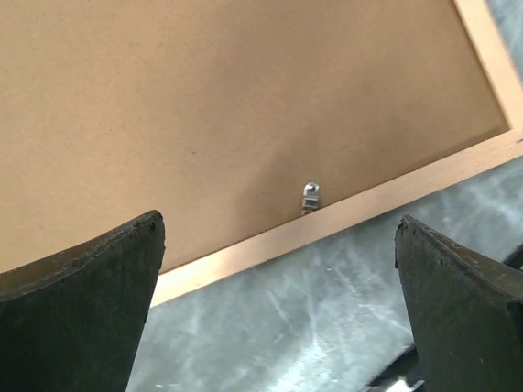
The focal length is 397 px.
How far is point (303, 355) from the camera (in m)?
0.231
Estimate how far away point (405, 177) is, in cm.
21.1
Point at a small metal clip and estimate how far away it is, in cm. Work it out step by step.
Position in the image: (310, 195)
Endpoints: (310, 181), (310, 211)
Size in the image = 211 - 181 = 30 px
True size ≈ 1.7 cm
Depth = focal length * true size / size in the image = 397 * 1.7 / 30 = 22.5 cm
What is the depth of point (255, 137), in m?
0.225
